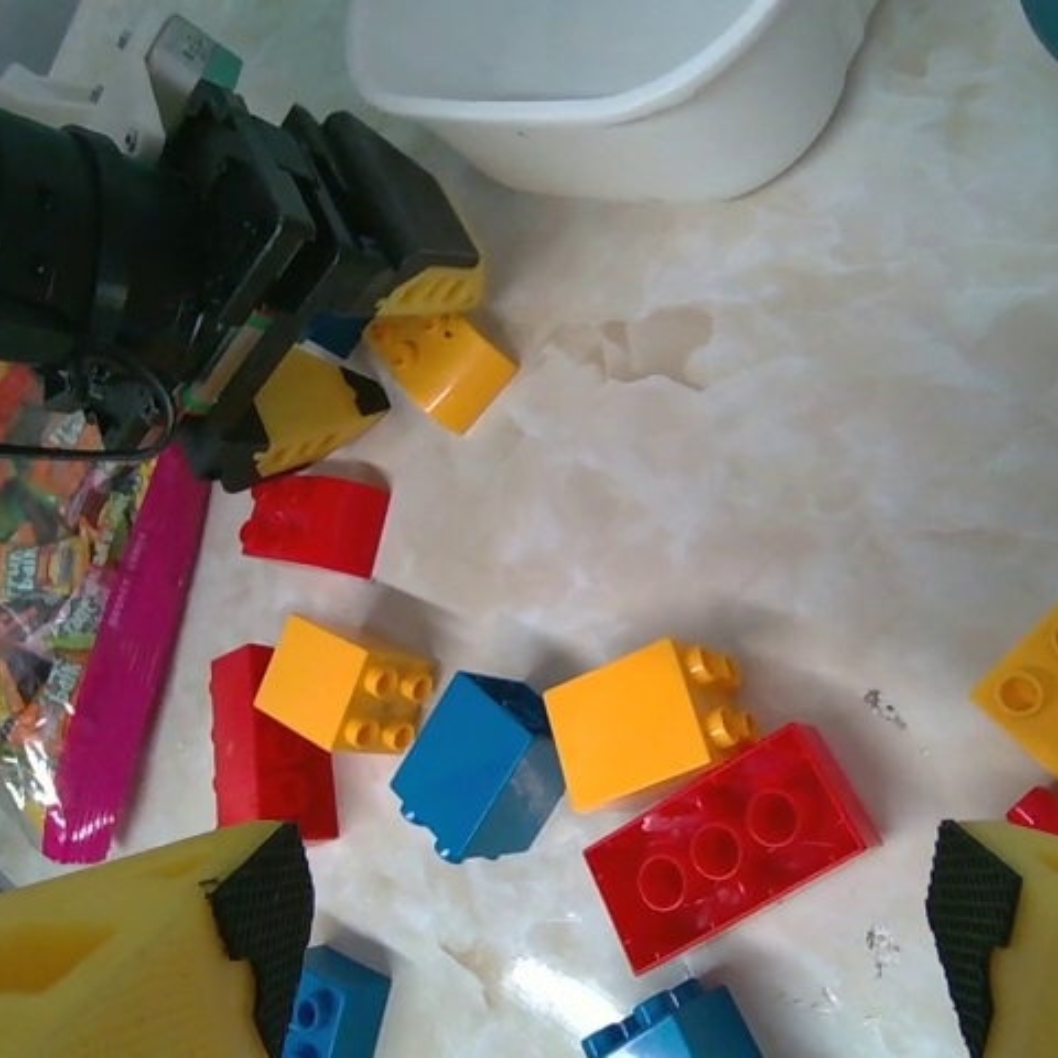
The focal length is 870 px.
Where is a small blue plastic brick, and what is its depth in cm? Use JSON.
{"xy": [477, 781], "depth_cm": 22.6}
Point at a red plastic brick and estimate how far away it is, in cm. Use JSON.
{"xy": [776, 816], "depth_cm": 19.7}
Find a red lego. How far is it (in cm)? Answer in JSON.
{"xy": [316, 519], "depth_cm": 29.9}
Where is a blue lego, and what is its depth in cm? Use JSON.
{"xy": [340, 1001], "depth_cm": 24.5}
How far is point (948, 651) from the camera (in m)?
0.208
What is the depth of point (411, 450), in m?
0.311
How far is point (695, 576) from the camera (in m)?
0.245
